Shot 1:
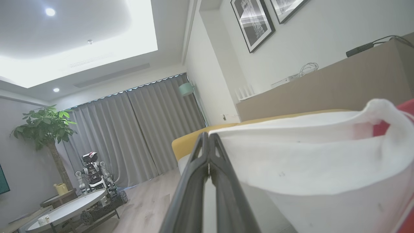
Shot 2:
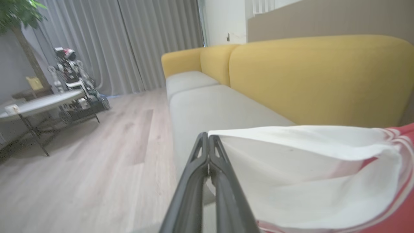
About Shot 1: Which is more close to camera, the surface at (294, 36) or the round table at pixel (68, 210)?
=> The surface at (294, 36).
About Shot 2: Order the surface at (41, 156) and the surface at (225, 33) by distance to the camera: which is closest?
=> The surface at (41, 156).
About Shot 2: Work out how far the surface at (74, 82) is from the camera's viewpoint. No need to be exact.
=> 2.1 m.
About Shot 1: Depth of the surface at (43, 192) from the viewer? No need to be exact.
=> 2.3 m.
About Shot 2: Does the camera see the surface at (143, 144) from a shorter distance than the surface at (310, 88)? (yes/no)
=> No.
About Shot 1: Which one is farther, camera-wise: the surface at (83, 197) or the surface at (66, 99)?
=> The surface at (66, 99).
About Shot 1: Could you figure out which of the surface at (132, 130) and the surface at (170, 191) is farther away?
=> The surface at (132, 130).
